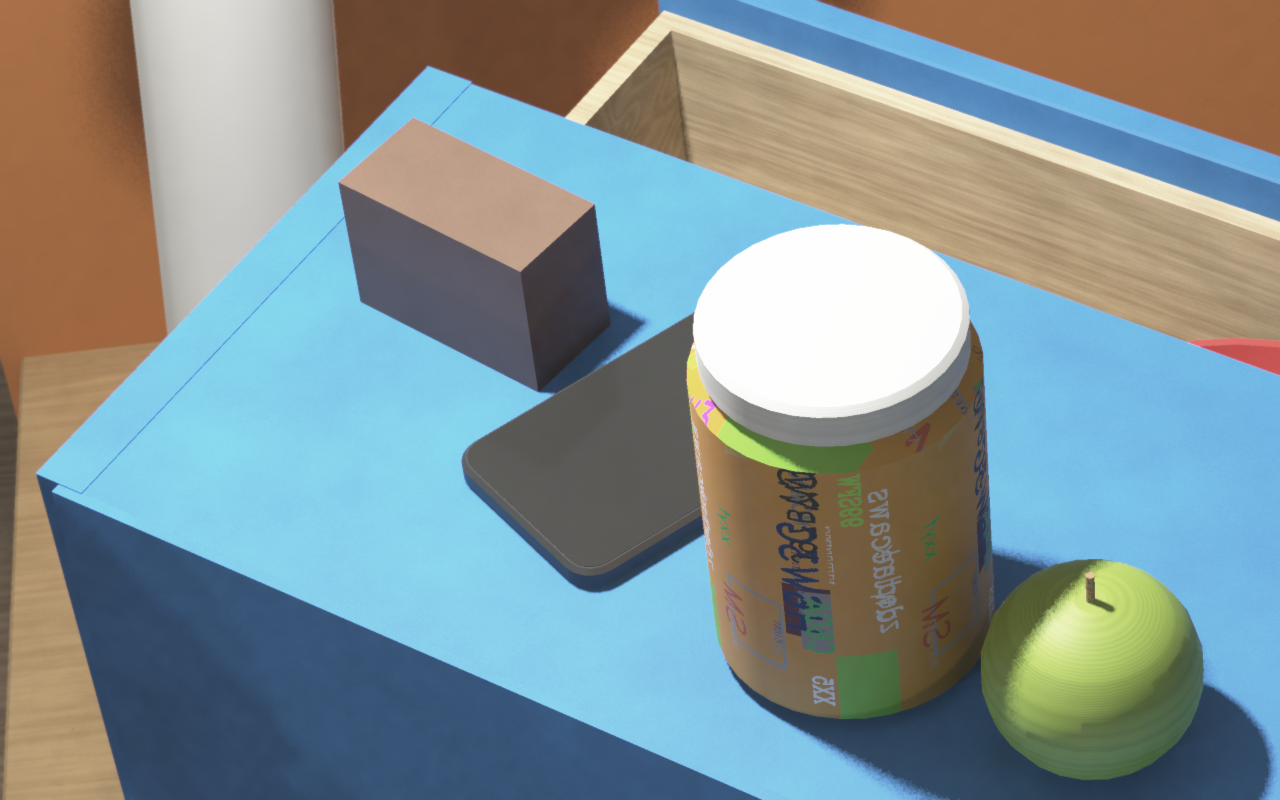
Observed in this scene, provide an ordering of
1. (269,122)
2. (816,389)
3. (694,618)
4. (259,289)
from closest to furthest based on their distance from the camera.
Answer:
1. (816,389)
2. (694,618)
3. (259,289)
4. (269,122)

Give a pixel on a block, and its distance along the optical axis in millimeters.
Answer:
(476, 253), 1302 millimeters

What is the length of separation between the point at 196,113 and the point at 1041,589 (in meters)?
0.61

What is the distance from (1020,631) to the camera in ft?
3.85

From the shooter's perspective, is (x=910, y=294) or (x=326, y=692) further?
(x=326, y=692)

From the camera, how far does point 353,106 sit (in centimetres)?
213.1

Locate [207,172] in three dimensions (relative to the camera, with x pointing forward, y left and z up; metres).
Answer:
(1.714, 0.174, 0.091)

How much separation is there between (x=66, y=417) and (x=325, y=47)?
0.55 m

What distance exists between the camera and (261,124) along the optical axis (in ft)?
5.58

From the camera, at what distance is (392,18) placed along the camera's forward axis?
2094 millimetres

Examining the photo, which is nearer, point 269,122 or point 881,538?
point 881,538

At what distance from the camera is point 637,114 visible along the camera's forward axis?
59.23 inches

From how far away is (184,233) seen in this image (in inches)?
68.56

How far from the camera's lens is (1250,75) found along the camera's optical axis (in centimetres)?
216.1

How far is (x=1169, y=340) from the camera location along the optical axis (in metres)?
1.32

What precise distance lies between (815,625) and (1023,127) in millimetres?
312

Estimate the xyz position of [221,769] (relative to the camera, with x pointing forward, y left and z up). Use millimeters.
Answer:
(1374, 135, -119)

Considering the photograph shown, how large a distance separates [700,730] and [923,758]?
6.5 centimetres
